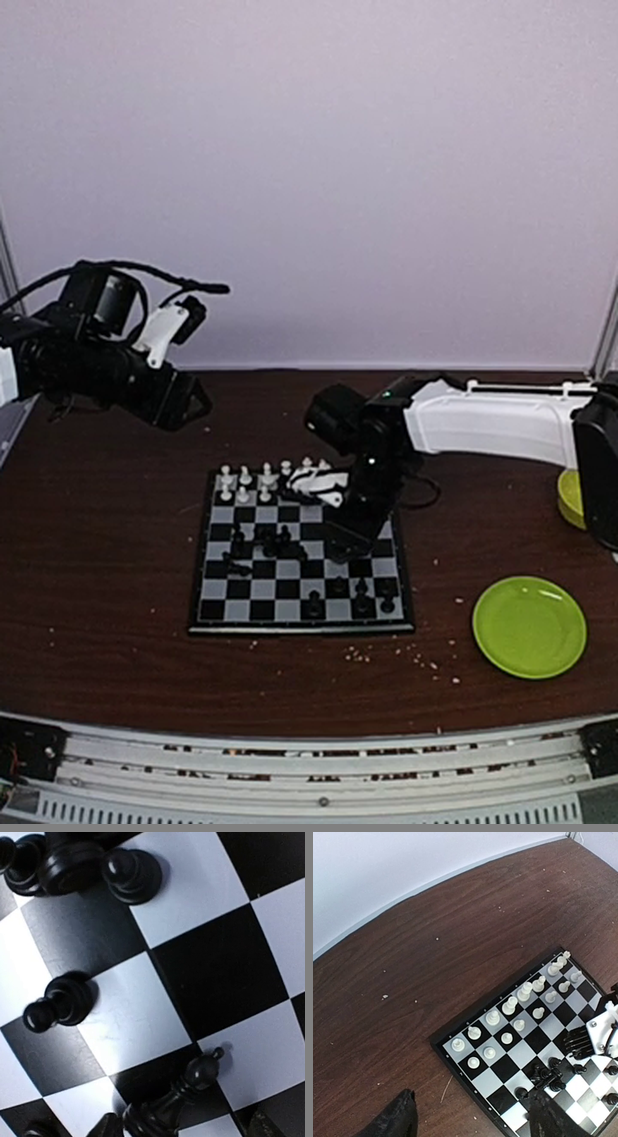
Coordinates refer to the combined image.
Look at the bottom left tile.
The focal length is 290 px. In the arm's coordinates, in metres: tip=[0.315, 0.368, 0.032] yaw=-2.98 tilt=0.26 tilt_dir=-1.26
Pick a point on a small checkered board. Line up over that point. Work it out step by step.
Small checkered board: at (243, 950)
Spot straight below the gripper: (183, 1126)
Gap right in the picture: about 0.018 m
Gap up in the picture: about 0.061 m
Picture right, in the arm's axes = (cos(yaw), sin(yaw)) = (cos(-2.98), sin(-2.98)) = (-0.987, -0.161)
Picture up, in the arm's axes = (-sin(yaw), cos(yaw)) = (0.161, -0.987)
Move = gap right * picture right + gap up * picture up = 0.018 * (-0.987, -0.161) + 0.061 * (0.161, -0.987) = (-0.008, -0.063) m
Goal = tip + move = (0.315, 0.368) + (-0.008, -0.063) = (0.307, 0.305) m
Length of the move = sqrt((-0.008)^2 + (-0.063)^2) = 0.064 m
Lined up to begin with (within 0.02 m)? 0.064 >= 0.02, so no
